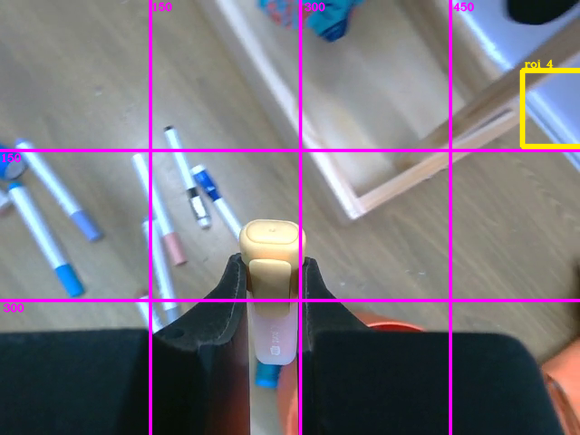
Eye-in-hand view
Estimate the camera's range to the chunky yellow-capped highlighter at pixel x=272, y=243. 124 millimeters
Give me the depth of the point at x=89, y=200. 348 millimeters
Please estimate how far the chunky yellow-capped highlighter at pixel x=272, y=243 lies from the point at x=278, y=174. 264 millimeters
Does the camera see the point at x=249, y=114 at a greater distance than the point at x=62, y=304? yes
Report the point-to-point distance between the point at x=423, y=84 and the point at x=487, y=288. 247 millimeters
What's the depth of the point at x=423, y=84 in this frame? 424 millimeters
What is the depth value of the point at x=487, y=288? 391 millimeters
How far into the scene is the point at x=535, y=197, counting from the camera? 422 millimeters
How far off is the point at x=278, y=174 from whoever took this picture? 381 millimeters
